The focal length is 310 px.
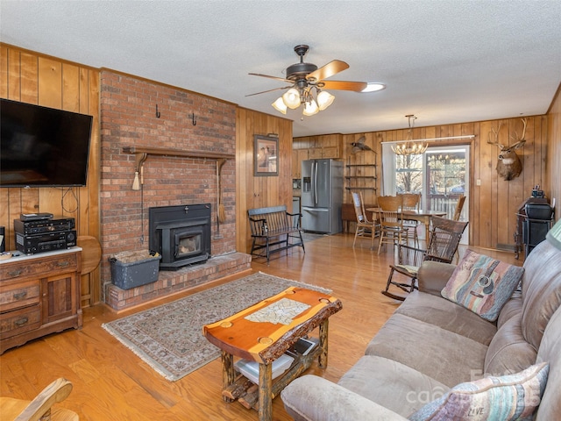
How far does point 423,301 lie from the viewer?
2287 mm

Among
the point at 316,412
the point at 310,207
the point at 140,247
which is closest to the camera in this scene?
the point at 316,412

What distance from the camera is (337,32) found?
2479 mm

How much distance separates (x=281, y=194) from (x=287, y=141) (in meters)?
1.04

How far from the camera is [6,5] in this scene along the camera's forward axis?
2133mm

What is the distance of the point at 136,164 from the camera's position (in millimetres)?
3594

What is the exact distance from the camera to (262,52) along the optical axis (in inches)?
113

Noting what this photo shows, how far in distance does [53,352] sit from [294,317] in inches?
77.3

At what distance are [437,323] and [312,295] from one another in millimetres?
835

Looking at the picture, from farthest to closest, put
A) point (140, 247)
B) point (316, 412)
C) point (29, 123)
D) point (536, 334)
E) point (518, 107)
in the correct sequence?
point (518, 107) → point (140, 247) → point (29, 123) → point (536, 334) → point (316, 412)

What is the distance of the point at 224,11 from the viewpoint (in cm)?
219

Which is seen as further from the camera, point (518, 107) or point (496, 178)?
point (496, 178)

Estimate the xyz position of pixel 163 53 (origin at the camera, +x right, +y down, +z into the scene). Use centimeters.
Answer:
(-108, -145, 290)

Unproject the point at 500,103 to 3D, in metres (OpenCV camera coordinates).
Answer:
(3.25, -1.58, 4.64)

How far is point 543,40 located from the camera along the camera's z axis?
261 centimetres

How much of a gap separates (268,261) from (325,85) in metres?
3.01

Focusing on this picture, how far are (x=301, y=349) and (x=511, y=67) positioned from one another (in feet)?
11.3

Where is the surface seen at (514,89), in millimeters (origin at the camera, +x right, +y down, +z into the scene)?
(2937, -1526, 3949)

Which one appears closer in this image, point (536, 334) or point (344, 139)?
point (536, 334)

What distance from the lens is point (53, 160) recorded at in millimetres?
2895

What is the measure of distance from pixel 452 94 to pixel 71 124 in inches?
177

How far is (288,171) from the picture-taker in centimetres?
615

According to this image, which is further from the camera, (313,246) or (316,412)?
(313,246)
